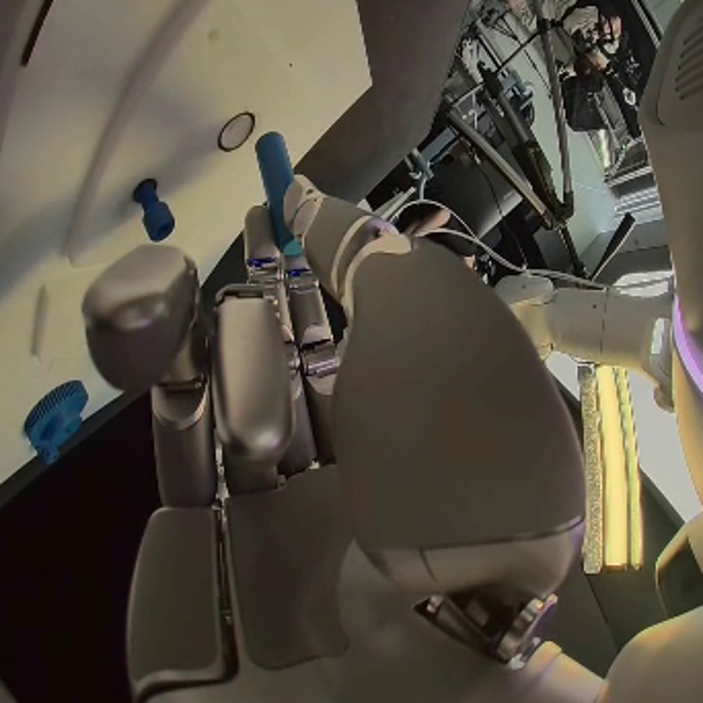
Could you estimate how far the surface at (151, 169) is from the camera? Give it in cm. Approx. 9.3 centimeters.
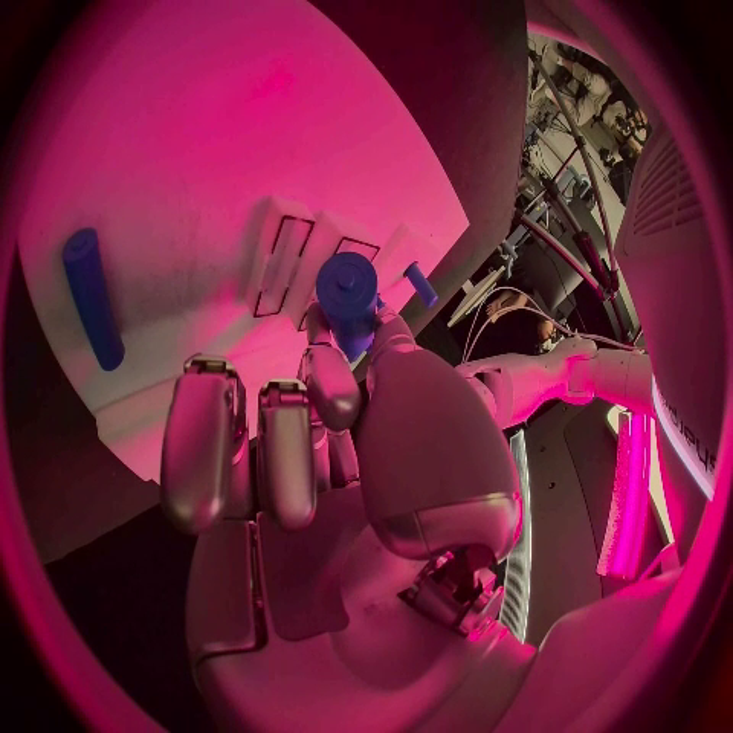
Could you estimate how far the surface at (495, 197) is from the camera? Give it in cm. Approx. 24.6 centimeters.
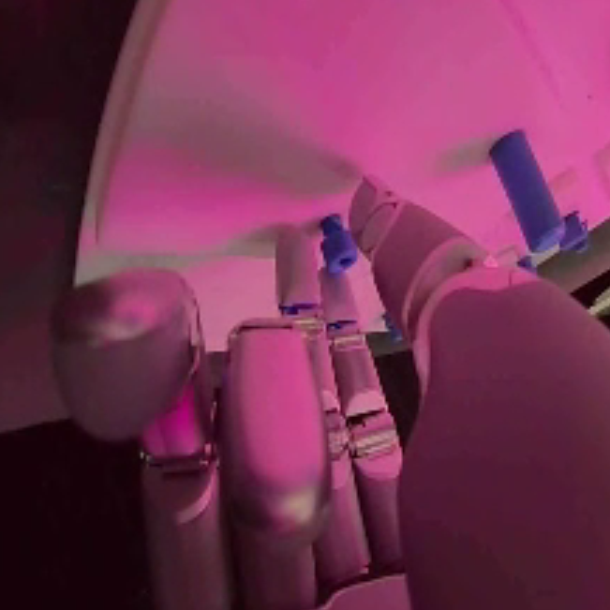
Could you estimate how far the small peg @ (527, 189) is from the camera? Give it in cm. Approx. 11.9 centimeters.
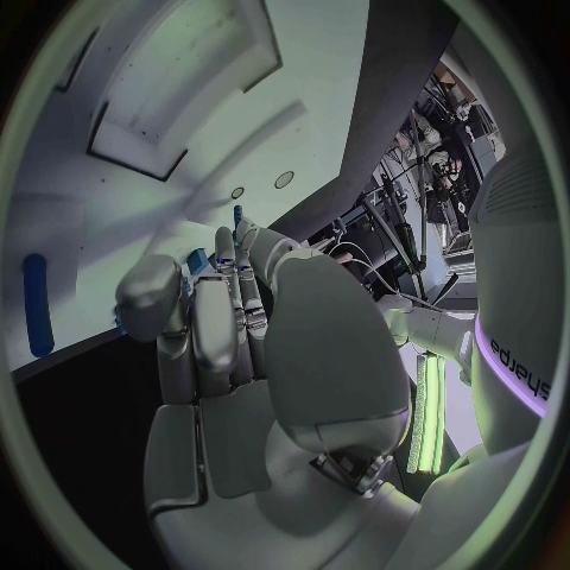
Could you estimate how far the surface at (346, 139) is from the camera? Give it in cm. Approx. 15.0 centimeters.
